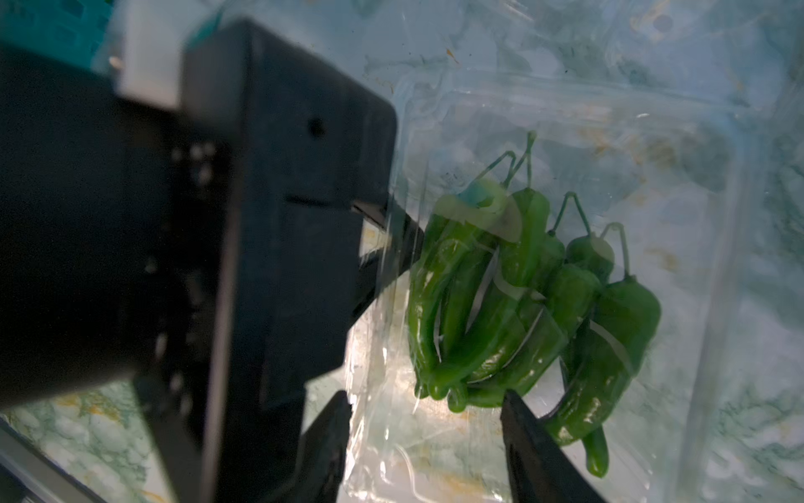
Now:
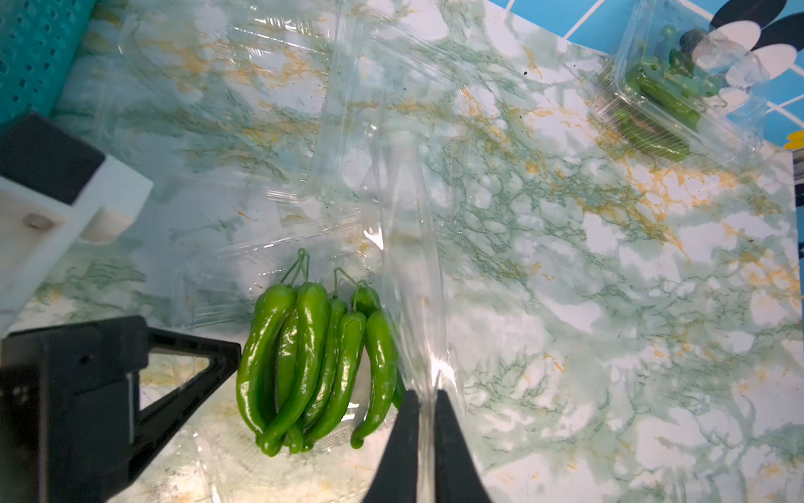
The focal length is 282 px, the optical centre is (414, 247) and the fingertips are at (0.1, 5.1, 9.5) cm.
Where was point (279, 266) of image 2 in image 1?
[484, 146]
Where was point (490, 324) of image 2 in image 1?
[759, 332]
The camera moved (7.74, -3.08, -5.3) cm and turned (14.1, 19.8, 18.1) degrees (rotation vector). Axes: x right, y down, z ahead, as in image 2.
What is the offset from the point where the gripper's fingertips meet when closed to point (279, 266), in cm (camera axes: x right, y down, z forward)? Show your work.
In image 1: (484, 146)
Lens distortion: small
Without the rotation = (484, 146) rotated by (-14.1, -19.8, -18.1) degrees = (363, 219)
Disparity in x = 363 - 279 = 84 px
Pixels from centre = 363 - 414 = -51 px
Depth = (focal length · move right - pixels from centre · move ahead) / disparity = (282 · 7.74 - (-51) · (-5.3)) / 84 = (2182.68 - 270.3) / 84 = 1912.38 / 84 = 22.8 cm
Right of the camera = (x - centre x) · depth / focal length = (279 - 414) · 22.8 / 282 = -10.9 cm
Down from the camera = (y - centre y) · depth / focal length = (266 - 247) · 22.8 / 282 = 1.5 cm
From the fingertips = (right, down, depth) - fingertips = (-10.9, 1.5, 22.8) - (0.1, 5.1, 9.5) = (-11.0, -3.6, 13.3) cm
Between the fingers? no
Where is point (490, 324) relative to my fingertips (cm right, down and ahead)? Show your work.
In image 1: (759, 332)
Lens distortion: small
Without the rotation = (759, 332) rotated by (-14.1, -19.8, -18.1) degrees = (609, 301)
Disparity in x = 609 - 490 = 119 px
Pixels from centre = 609 - 414 = 195 px
Depth = (focal length · move right - pixels from centre · move ahead) / disparity = (282 · 7.74 - 195 · (-5.3)) / 119 = (2182.68 - (-1033.5)) / 119 = 3216.18 / 119 = 27.0 cm
Right of the camera ≈ 7.3 cm
Down from the camera ≈ 6.9 cm
From the fingertips = (right, down, depth) - fingertips = (7.3, 6.9, 27.0) - (0.1, 5.1, 9.5) = (7.2, 1.8, 17.5) cm
Between the fingers? no
